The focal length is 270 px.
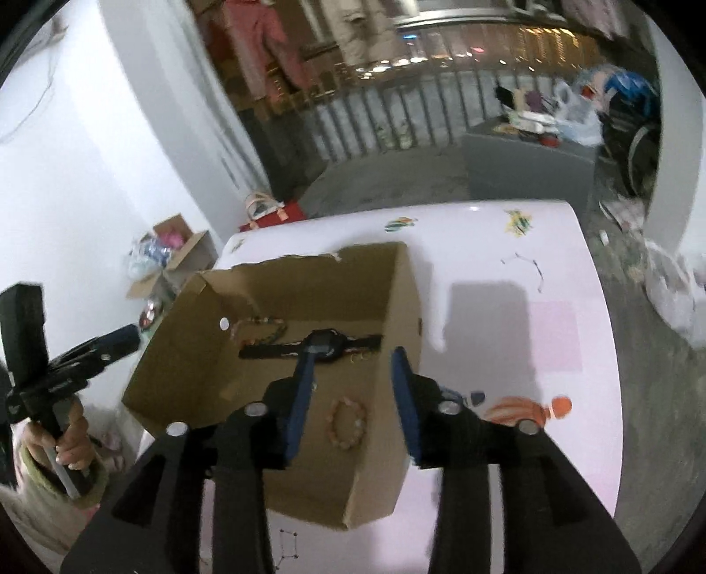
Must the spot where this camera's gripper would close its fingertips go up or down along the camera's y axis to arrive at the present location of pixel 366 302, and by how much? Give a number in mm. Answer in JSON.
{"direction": "up", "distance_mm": 26}

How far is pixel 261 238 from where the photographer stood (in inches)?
23.23

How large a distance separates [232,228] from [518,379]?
140.5 cm

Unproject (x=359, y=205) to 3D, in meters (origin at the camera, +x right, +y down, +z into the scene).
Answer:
(0.060, -0.526, 1.579)

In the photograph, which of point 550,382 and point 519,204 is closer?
point 550,382

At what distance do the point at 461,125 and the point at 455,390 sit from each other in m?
2.108

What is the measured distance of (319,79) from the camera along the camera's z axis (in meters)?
1.650

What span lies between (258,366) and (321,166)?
2.191m

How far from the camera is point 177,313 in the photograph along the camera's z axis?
31.3cm

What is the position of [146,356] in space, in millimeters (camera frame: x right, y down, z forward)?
(-253, 79, 262)

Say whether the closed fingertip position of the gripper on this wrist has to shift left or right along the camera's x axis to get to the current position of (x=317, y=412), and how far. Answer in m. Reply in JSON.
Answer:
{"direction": "left", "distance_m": 0.036}

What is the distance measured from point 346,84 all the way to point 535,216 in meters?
2.024

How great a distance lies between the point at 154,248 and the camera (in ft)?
3.627

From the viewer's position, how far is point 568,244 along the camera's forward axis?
0.938 ft

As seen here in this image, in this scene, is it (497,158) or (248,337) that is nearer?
(248,337)

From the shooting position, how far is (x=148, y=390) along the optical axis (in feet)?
0.837

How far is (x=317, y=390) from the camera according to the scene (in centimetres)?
28.7

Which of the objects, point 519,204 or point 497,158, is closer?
point 519,204

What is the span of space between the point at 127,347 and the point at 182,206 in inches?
48.88

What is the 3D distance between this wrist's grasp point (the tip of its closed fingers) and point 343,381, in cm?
16.5

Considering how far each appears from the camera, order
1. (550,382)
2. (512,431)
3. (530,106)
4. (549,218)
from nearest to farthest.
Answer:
(512,431) → (550,382) → (549,218) → (530,106)

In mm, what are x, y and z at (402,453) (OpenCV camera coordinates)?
(41, 125, 184)

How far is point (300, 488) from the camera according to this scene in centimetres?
21.4

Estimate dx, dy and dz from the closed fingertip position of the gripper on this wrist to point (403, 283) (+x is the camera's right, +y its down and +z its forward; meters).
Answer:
(0.041, -0.044, 0.084)

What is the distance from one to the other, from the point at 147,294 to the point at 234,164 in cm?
77.2

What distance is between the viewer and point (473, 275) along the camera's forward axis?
32.2 cm

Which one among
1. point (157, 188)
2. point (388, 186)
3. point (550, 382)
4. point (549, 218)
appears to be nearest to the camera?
point (550, 382)
